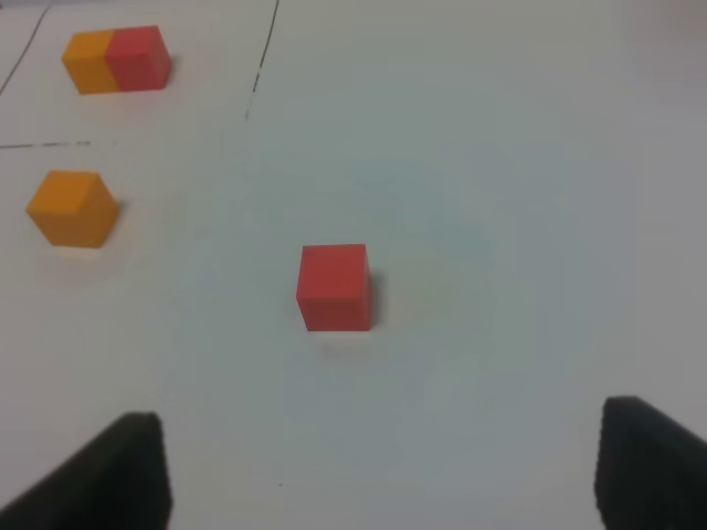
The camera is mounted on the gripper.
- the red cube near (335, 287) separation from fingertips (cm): 28
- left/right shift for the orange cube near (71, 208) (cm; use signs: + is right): -20
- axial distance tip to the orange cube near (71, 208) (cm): 35
